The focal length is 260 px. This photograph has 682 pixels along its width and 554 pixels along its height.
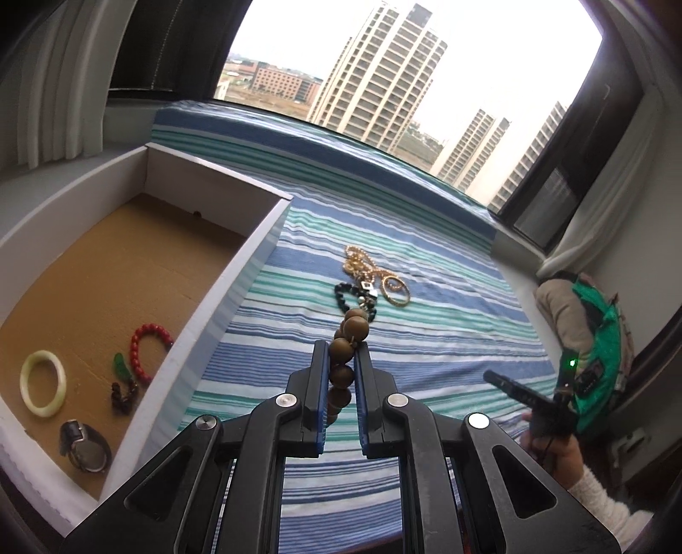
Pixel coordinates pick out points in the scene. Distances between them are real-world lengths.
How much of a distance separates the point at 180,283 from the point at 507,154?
1.30m

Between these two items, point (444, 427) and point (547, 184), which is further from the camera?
point (547, 184)

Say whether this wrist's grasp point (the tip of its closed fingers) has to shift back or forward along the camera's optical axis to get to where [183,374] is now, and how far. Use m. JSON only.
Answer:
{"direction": "forward", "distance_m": 0.049}

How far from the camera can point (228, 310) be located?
28.8 cm

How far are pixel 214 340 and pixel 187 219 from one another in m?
0.27

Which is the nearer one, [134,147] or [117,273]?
[117,273]

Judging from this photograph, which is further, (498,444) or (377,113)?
(377,113)

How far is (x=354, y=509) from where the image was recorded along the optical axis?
8.74 inches

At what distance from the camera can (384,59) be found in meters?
0.62

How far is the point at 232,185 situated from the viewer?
0.39m

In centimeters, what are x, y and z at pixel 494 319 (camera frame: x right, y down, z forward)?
(44.6, 10.5, 65.8)

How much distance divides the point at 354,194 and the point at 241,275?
0.57m

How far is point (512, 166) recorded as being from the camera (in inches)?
37.95

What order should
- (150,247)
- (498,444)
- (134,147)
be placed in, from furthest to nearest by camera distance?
(134,147) → (150,247) → (498,444)

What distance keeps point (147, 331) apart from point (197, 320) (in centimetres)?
12.1

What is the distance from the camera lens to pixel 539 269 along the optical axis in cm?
125.1

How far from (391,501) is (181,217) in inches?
21.73

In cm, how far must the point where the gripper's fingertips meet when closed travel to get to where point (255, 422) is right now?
7.0

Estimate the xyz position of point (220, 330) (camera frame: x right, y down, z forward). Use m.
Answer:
(-0.137, 0.054, 0.282)

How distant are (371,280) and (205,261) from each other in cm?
31.2

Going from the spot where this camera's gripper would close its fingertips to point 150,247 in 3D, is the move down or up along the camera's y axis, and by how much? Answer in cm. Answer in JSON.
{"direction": "up", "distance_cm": 9.1}

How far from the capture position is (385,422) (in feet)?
0.23

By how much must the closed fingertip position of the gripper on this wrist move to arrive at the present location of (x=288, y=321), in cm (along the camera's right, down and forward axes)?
(-7.2, 2.1, 24.5)

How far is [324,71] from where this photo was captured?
636mm

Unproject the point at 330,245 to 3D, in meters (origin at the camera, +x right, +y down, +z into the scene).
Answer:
(-0.016, -0.079, 0.551)

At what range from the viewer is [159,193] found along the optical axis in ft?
1.33

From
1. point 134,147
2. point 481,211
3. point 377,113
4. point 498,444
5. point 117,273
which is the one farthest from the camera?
point 481,211
